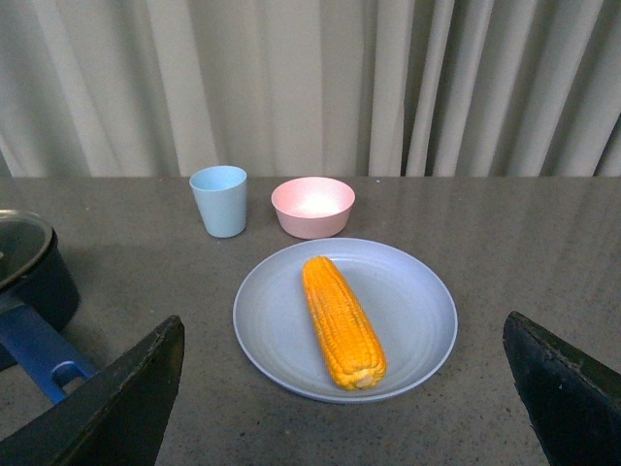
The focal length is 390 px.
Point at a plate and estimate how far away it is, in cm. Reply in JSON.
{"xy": [408, 305], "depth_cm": 42.7}
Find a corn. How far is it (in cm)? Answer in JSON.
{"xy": [354, 356], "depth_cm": 32.7}
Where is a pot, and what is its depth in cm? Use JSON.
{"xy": [40, 298], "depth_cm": 37.4}
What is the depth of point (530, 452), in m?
0.296
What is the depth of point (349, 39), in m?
0.609
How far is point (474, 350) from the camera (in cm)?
38.1
